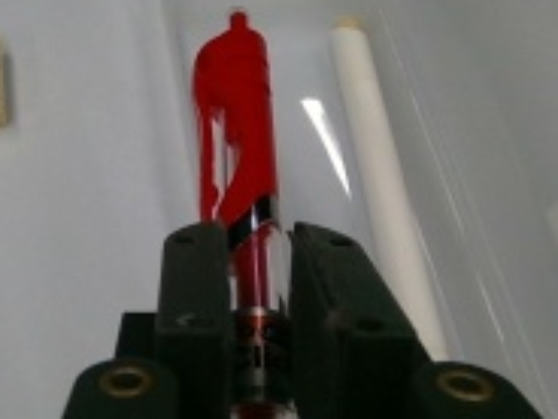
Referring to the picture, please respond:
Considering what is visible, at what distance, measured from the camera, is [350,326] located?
0.07 metres

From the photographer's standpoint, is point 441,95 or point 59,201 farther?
point 441,95

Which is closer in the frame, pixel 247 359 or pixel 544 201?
pixel 247 359

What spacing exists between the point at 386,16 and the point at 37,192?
13.5 centimetres

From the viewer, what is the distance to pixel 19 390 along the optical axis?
17.1cm

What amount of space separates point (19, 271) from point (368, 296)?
138mm

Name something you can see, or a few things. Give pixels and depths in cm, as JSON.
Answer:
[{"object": "red pen", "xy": [235, 122], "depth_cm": 10.7}, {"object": "white stick", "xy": [374, 168], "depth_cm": 20.6}]

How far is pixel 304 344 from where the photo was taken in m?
0.09

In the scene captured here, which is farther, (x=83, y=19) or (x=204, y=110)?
(x=83, y=19)

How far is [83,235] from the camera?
0.20 metres

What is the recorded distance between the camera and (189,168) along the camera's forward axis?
211 mm

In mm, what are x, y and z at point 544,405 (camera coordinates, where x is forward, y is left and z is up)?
(190, -72, -54)

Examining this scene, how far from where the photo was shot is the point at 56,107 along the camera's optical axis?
215mm

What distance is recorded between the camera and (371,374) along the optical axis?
0.07 metres

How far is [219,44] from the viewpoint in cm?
11.8

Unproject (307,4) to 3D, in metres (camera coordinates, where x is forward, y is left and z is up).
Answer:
(0.251, -0.010, 0.076)

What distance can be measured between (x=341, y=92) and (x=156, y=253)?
0.269 feet

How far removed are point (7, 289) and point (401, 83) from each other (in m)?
0.15
